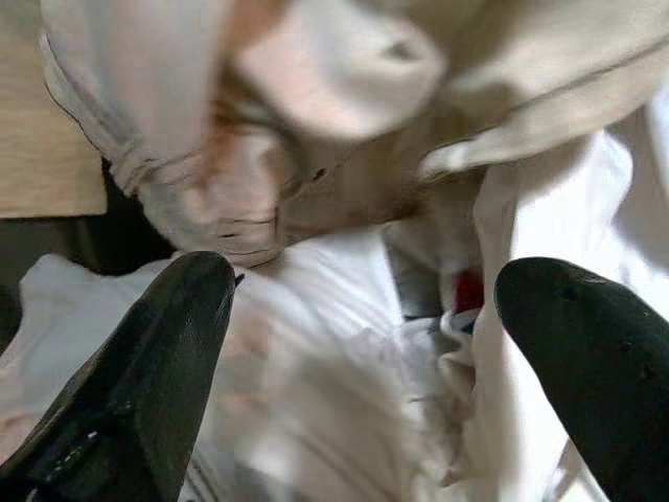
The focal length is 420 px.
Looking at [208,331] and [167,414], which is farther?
[208,331]

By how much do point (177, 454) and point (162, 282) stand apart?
30mm

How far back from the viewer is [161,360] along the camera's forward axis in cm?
6.5

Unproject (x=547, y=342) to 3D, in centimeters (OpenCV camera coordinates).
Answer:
(4.2, 1.9, 8.4)

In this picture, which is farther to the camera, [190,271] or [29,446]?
[190,271]

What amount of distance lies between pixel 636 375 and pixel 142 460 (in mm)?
74

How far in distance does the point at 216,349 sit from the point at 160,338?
3.0 cm

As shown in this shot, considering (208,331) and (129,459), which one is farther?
(208,331)

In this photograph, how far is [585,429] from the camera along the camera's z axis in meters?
0.08

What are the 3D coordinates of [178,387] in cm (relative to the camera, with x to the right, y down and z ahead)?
(-2.7, 2.4, 7.2)

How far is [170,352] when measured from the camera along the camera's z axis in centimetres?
6.8

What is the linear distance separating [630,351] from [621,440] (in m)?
0.02

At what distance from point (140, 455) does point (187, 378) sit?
1.6 centimetres

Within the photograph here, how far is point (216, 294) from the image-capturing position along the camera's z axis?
9.3cm

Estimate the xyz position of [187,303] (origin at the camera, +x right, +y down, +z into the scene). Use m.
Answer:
(-0.027, 0.011, 0.078)

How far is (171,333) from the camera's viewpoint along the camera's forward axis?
0.07m

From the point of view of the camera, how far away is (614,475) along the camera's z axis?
0.07 meters

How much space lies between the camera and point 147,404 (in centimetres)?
6.1

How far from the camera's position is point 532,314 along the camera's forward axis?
0.09 m

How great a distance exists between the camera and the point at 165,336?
0.225 ft
